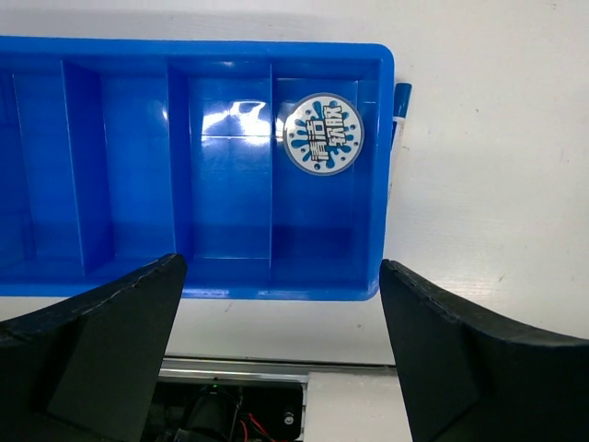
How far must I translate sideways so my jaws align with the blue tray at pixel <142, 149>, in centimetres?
left: 14.3 cm

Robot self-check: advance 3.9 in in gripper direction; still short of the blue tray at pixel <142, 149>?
yes

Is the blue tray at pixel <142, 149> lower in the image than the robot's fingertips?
no

